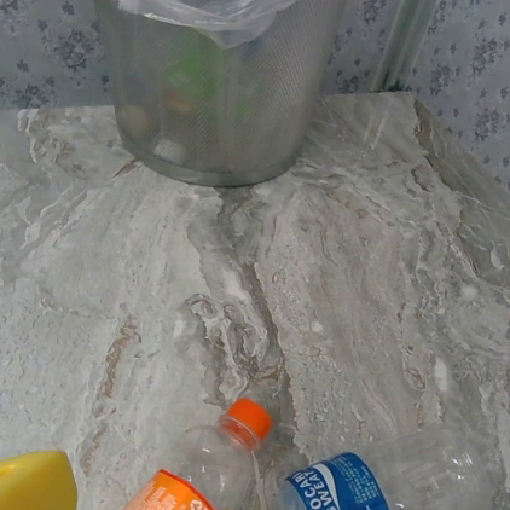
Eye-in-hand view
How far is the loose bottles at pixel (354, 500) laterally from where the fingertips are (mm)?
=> 29 mm right
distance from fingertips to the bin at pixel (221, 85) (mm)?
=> about 382 mm
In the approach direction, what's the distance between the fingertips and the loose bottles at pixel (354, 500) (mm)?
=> about 119 mm
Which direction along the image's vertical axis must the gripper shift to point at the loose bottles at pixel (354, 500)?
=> down
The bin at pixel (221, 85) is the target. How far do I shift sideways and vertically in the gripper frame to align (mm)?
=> 68 mm left, 59 mm up
